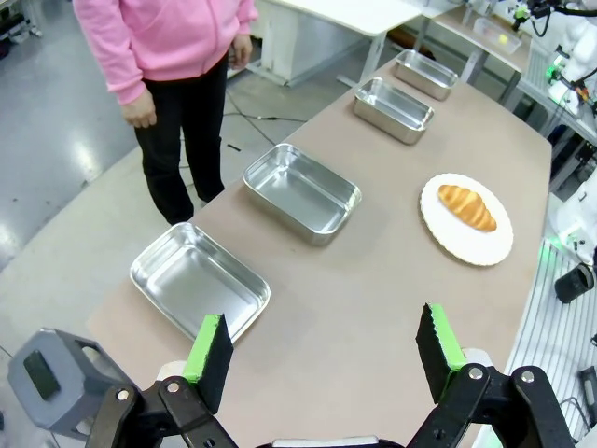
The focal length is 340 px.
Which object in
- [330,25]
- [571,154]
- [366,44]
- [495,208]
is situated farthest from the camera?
[366,44]

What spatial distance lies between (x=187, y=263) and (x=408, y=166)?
494mm

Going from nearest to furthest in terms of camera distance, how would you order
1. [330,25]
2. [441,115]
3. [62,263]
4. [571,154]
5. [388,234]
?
[388,234] → [441,115] → [62,263] → [571,154] → [330,25]

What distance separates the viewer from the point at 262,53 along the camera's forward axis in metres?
2.217

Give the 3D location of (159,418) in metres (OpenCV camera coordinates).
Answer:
(-0.046, 0.063, 0.093)

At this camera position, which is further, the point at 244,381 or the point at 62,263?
the point at 62,263

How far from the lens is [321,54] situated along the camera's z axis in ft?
7.611

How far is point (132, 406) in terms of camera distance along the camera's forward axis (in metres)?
0.089

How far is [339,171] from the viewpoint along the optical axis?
0.668 m

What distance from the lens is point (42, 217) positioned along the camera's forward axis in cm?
149.1

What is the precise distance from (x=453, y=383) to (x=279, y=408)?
0.389 m

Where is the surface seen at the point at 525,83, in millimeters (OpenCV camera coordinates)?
(890, -569, 1027)

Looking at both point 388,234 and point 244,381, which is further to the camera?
point 388,234

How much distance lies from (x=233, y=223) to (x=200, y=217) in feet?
0.198

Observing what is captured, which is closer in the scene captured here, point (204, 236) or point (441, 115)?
point (204, 236)

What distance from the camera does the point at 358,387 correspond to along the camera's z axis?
1.474 feet

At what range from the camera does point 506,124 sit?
877 mm

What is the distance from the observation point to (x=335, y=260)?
55.8cm

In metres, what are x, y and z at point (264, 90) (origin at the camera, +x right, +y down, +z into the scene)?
(-0.236, -0.963, 2.209)

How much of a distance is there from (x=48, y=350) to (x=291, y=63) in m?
2.143

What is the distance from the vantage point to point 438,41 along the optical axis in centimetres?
319.7

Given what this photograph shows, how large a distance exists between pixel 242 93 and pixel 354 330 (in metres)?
2.043

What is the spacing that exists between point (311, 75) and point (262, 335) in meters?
2.322
